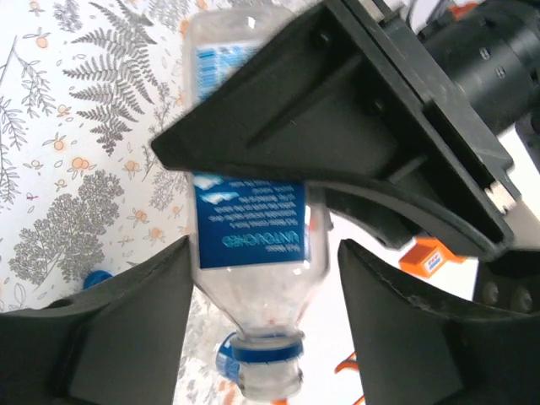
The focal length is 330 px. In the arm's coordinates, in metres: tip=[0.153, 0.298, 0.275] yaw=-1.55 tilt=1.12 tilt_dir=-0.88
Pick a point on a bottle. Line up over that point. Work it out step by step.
Bottle: at (259, 244)
Spot straight below the gripper: (9, 177)
Error right in the image ≈ -0.026 m, ignoring height (the point only appears right of the landing spot because of the viewpoint)
Error up in the image ≈ 0.013 m, ignoring height (the point only appears below the landing spot because of the viewpoint)
Image right, in the arm's axes = (cos(yaw), sin(yaw)) = (cos(-1.55), sin(-1.55)) = (0.021, -1.000)
Image up, in the arm's axes = (-sin(yaw), cos(yaw)) = (1.000, 0.021)
Move = error right · image right + error up · image up = -0.026 · (0.021, -1.000) + 0.013 · (1.000, 0.021) = (0.012, 0.026) m
Target = tip + move = (0.153, 0.298) + (0.012, 0.026) = (0.165, 0.324) m
Distance to move = √(0.012² + 0.026²) = 0.029 m
Lined up before moving (within 0.02 m)? 0.029 ≥ 0.02, so no
